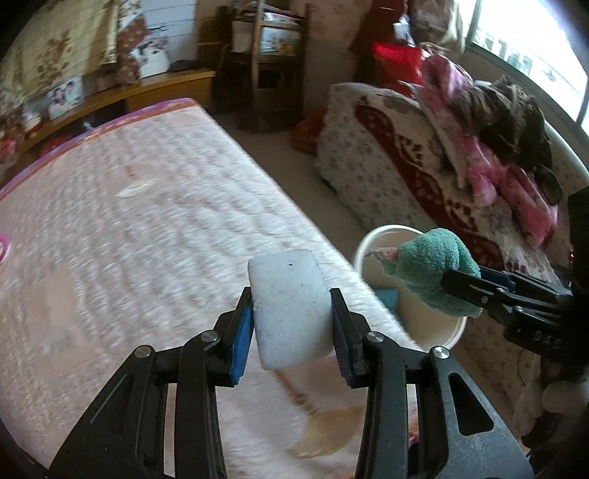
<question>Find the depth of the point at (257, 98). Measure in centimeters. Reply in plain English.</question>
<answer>The range from the camera to the point at (257, 98) is 112 cm.</answer>
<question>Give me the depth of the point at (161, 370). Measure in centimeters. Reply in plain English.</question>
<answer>The image puts the point at (161, 370) at a depth of 6 cm.</answer>
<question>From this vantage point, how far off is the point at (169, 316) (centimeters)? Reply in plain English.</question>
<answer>In camera coordinates, the point at (169, 316) has a depth of 18 cm.</answer>
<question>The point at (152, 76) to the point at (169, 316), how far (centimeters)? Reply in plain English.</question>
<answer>Between the point at (152, 76) and the point at (169, 316), the distance is 158 cm.</answer>
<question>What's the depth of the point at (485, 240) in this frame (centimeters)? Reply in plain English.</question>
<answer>Judging by eye, the point at (485, 240) is 45 cm from the camera.</answer>
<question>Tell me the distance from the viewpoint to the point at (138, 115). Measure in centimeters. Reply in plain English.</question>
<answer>From where the picture was taken, the point at (138, 115) is about 45 cm away.</answer>
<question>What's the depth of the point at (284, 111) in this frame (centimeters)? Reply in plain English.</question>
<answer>The scene depth at the point at (284, 111) is 129 cm.</answer>
